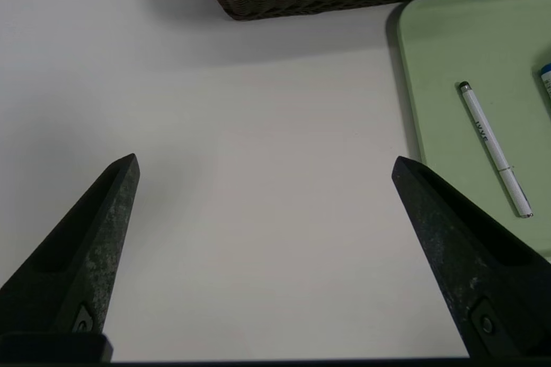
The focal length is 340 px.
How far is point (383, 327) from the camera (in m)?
0.300
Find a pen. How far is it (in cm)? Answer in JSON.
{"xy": [495, 146], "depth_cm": 31.8}
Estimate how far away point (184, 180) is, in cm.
33.3
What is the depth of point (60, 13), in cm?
37.5
